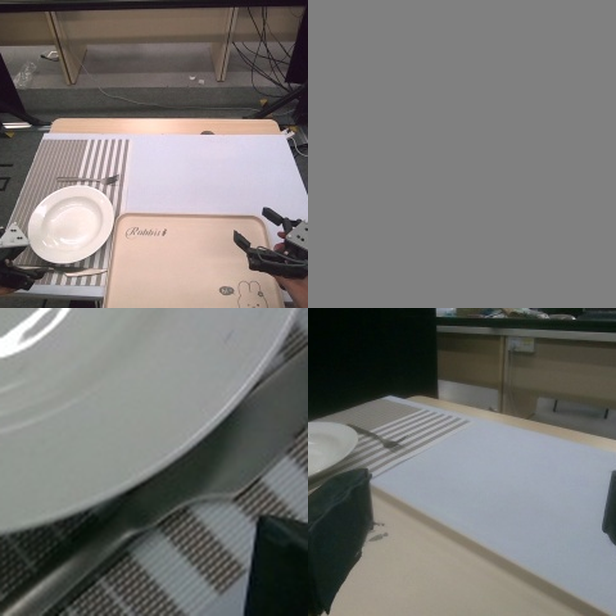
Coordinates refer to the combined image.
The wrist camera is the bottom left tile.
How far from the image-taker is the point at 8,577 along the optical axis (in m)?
0.159

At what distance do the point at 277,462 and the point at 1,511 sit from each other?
0.094 m

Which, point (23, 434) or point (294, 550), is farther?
point (23, 434)

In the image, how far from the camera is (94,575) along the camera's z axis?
0.535 ft

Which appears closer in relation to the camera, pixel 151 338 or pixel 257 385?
pixel 151 338

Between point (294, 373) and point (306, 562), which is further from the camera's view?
point (294, 373)

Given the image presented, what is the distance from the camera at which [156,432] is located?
0.152m

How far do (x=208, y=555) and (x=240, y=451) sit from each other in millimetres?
36

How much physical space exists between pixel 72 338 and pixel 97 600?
0.276 ft

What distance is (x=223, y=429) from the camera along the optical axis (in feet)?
0.612

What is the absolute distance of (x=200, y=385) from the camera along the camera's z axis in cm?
15.8

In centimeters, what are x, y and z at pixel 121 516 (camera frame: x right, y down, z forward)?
(-1.0, 1.7, 17.0)

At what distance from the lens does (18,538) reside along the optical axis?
16.4cm

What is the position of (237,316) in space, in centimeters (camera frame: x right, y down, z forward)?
(2.2, -4.0, 16.5)

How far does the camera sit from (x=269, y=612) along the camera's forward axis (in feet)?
0.309

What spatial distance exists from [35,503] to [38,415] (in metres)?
0.034

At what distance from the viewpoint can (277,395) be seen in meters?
0.194
